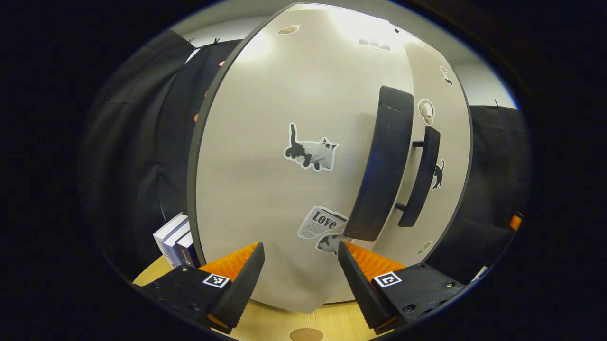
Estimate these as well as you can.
Out of the spot at pixel (x=309, y=232) and the spot at pixel (x=358, y=249), closest to the camera is the spot at pixel (x=358, y=249).
Seen from the camera, the spot at pixel (x=289, y=256) lies at a depth of 180 millimeters.
Going straight from the spot at pixel (x=283, y=64) to the spot at pixel (x=358, y=249) covers 255 millimeters.
The camera is separated from the spot at pixel (x=283, y=64) by 148 millimeters.
Measured from the camera, the spot at pixel (x=336, y=168) is 157 millimeters away.
The range from the camera to the spot at pixel (x=268, y=211) is 173 millimeters.
